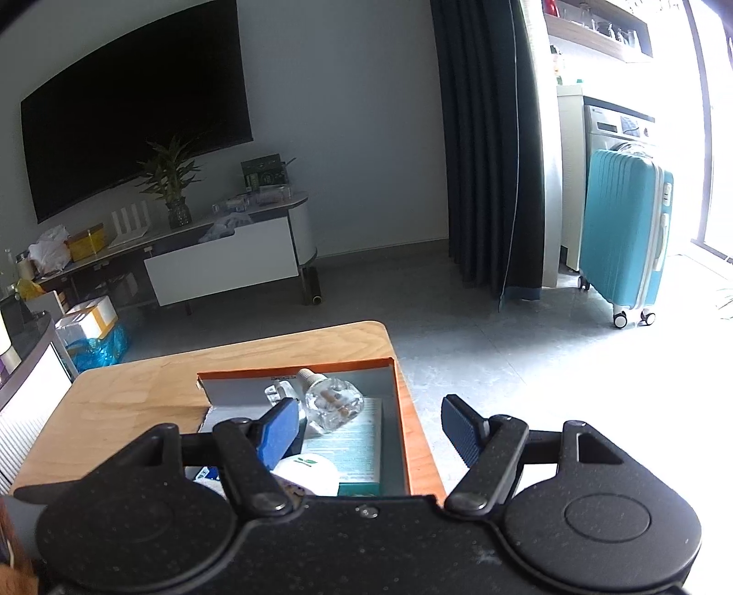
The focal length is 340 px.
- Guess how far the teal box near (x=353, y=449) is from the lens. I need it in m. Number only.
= 0.259
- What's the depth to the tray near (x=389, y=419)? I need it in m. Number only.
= 0.290
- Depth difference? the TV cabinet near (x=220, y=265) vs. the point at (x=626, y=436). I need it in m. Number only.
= 0.512
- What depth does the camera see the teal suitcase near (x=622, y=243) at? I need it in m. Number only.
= 0.880
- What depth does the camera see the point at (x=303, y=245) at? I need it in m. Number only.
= 1.262
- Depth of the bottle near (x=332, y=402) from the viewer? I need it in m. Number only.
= 0.286
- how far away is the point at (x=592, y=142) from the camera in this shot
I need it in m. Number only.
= 1.051
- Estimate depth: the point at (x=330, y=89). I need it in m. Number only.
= 1.227
